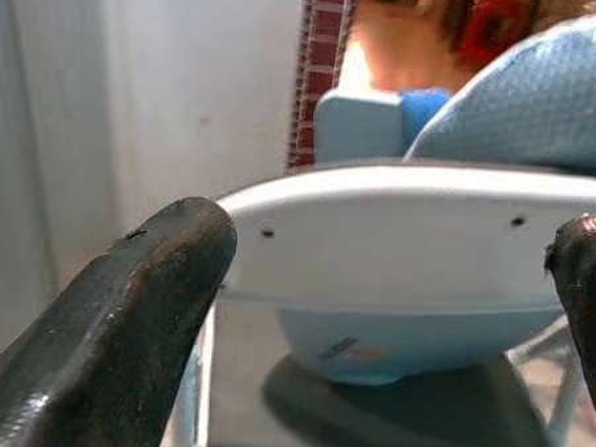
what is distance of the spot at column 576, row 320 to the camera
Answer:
95mm
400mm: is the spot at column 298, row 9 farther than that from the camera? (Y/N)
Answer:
Y
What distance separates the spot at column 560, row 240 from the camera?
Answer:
107mm
